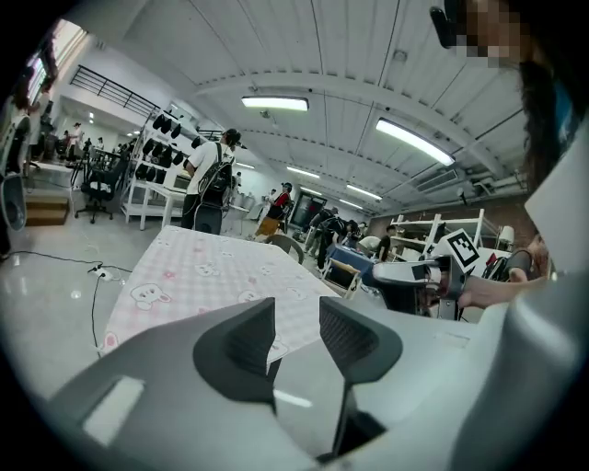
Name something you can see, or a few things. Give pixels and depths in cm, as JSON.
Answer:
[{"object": "tablecloth", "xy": [199, 275], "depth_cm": 36.3}]

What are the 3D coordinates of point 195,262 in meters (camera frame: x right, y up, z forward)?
(-0.348, -0.105, 0.412)

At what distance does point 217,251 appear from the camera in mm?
561

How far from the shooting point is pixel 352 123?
6.549 feet

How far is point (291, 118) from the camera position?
2462 mm

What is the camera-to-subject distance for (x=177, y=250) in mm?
417

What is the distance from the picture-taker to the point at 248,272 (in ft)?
1.677

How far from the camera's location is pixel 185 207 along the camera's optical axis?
1.084 m

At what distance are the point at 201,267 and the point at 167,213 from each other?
4.754 ft

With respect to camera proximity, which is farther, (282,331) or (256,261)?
(256,261)

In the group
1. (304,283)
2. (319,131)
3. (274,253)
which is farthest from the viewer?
(319,131)

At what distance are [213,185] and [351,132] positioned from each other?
8.683 ft

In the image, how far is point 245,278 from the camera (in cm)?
46.8

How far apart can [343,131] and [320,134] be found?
24.11 inches

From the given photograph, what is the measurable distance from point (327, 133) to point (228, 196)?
8.535ft

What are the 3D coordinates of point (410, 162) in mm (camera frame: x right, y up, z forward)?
(2331, 1429, 2148)

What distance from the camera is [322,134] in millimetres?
2721

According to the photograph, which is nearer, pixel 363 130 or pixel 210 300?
pixel 210 300
